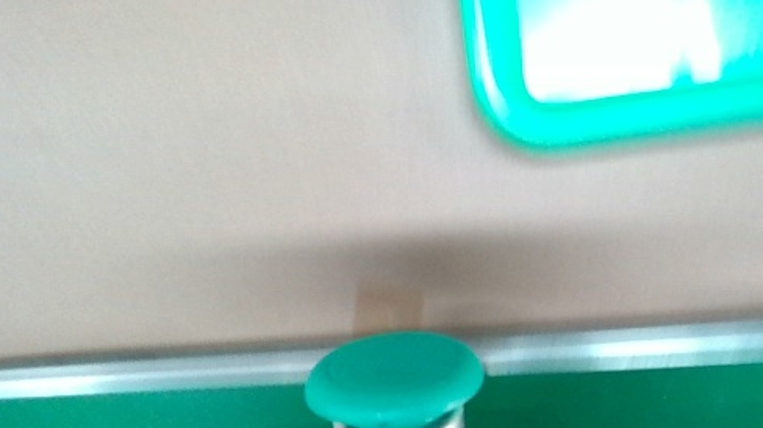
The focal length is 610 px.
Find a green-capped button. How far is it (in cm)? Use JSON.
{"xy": [385, 385], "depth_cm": 13.2}
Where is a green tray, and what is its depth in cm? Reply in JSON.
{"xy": [638, 14], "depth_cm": 23.7}
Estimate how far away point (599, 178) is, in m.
0.249
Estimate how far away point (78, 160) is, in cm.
26.2
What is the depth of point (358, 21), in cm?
24.4
